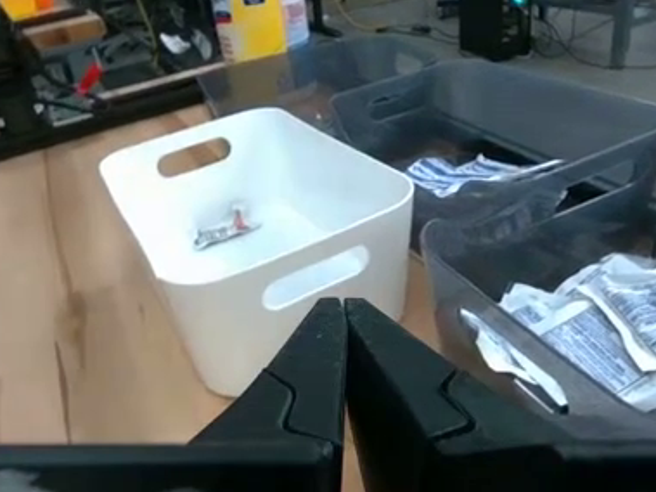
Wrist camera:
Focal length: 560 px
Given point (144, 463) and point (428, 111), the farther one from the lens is point (428, 111).
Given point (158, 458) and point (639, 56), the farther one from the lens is point (639, 56).
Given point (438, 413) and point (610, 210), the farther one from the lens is point (610, 210).
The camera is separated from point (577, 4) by 346.8 cm.
